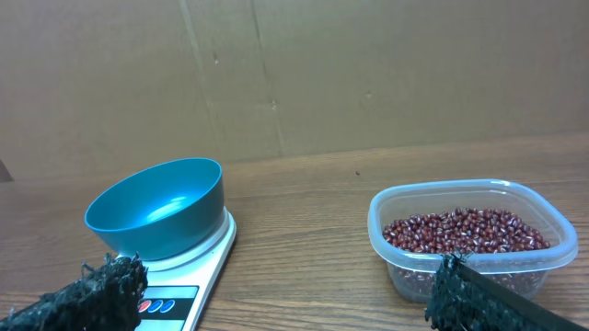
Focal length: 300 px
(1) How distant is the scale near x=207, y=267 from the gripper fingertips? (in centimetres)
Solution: roughly 28.5 centimetres
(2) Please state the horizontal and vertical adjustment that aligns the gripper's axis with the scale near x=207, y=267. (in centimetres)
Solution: You'd move 10.0 centimetres left and 18.3 centimetres down.
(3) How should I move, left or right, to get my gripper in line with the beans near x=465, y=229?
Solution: Right, that's it.
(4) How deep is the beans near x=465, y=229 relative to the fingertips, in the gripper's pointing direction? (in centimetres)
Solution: I'd say 17.7 centimetres.
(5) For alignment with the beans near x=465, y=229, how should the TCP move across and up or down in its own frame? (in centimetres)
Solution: It's 17.5 centimetres right and 11.5 centimetres down in the gripper's frame.
